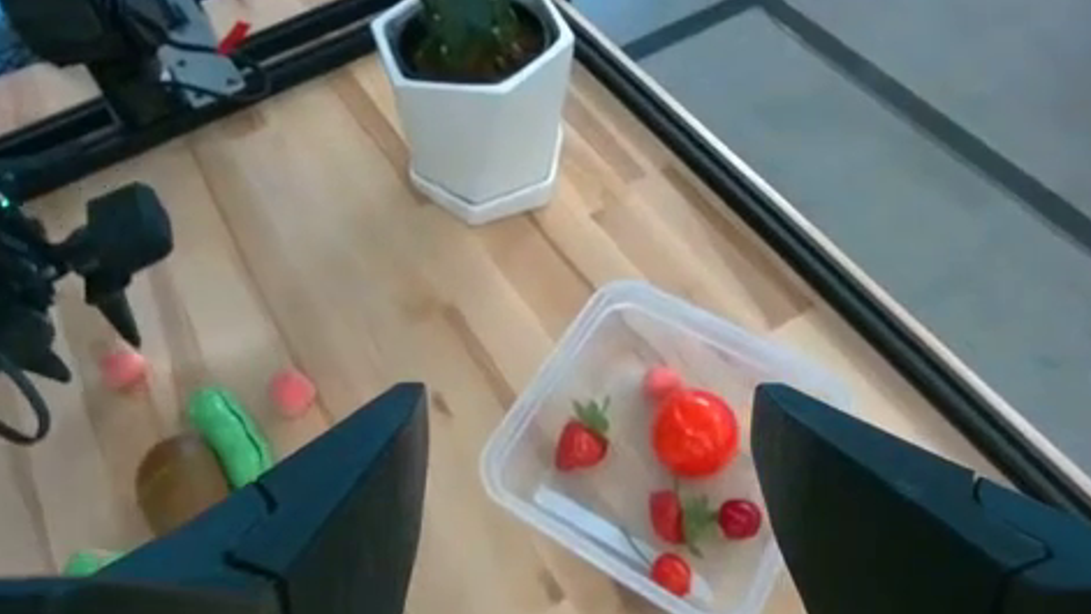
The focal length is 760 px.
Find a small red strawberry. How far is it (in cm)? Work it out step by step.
Location: (584, 429)
Endpoints: (581, 401), (581, 466)
Apparent size = 466 − 401 = 65 px
True size ≈ 4.0 cm
Distance from the camera = focal length × true size ÷ apparent size = 760 × 4.0 ÷ 65 = 46.8 cm
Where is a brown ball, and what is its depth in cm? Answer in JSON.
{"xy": [179, 476], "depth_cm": 45.5}
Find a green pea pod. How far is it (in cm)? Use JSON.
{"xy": [225, 427], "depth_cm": 48.9}
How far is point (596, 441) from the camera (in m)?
0.48
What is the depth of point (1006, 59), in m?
1.96
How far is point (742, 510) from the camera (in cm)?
43.8
